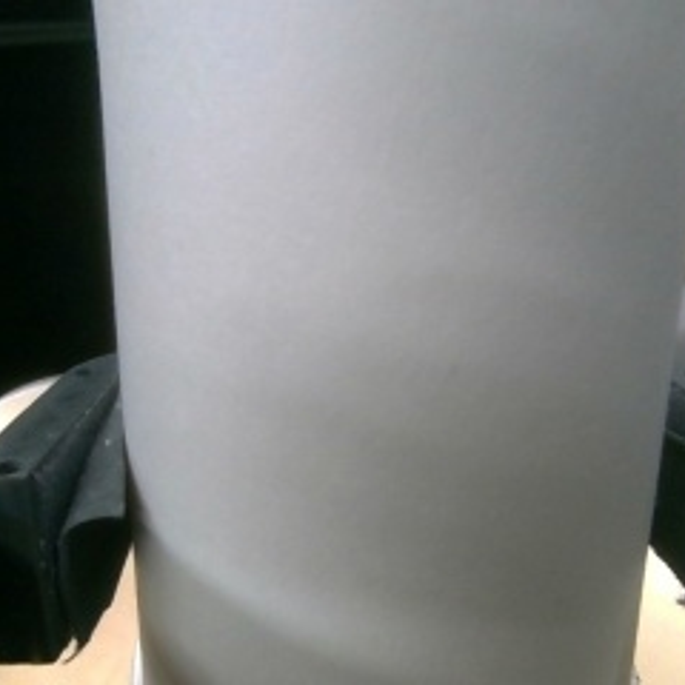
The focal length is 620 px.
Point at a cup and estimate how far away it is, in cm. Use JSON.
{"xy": [403, 329], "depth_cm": 5.3}
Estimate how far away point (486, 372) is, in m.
0.054
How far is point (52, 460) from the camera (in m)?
0.069
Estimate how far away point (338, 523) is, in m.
0.058
